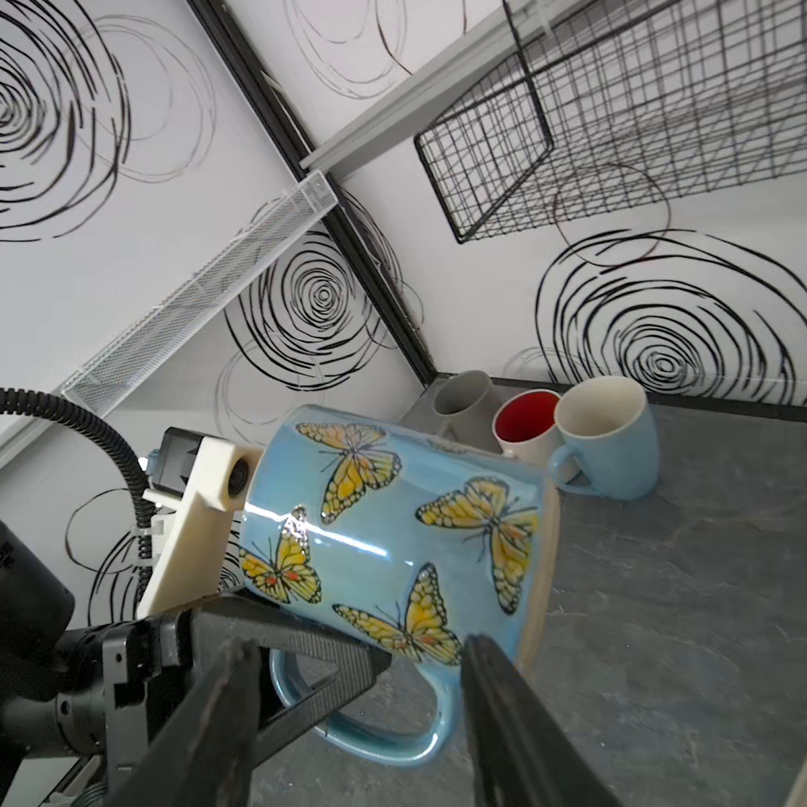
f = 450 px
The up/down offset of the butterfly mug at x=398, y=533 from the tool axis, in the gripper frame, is 0.02 metres down.
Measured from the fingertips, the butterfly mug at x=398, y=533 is 0.07 metres away.
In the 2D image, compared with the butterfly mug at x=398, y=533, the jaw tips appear lower.
